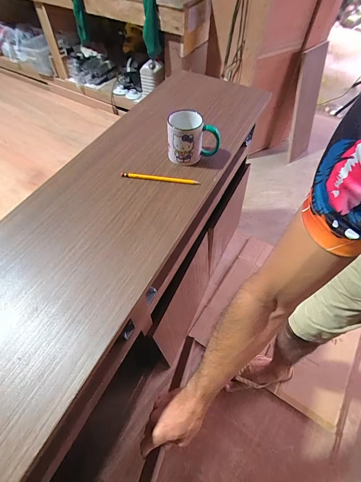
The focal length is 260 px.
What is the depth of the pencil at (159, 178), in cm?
60.7
